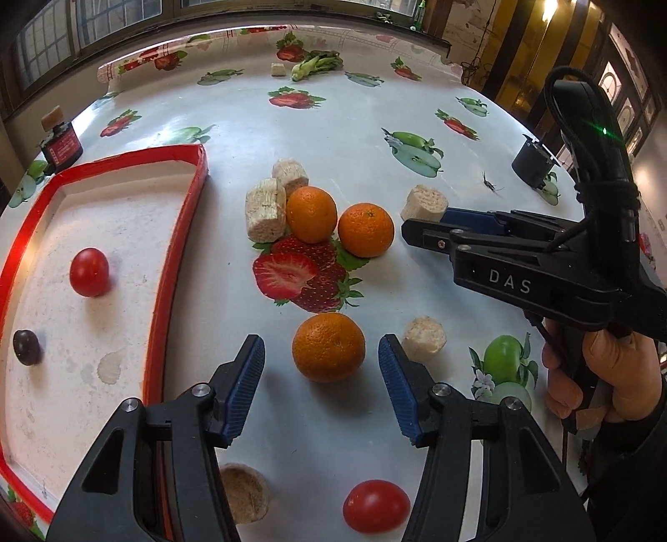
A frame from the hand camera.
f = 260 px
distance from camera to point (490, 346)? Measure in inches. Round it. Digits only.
6

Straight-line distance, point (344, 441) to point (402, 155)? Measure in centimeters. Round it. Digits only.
26

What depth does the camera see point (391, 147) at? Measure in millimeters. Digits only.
246

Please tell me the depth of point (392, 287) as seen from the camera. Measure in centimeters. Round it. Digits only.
16

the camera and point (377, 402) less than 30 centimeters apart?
yes

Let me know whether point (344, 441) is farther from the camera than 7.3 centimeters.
yes

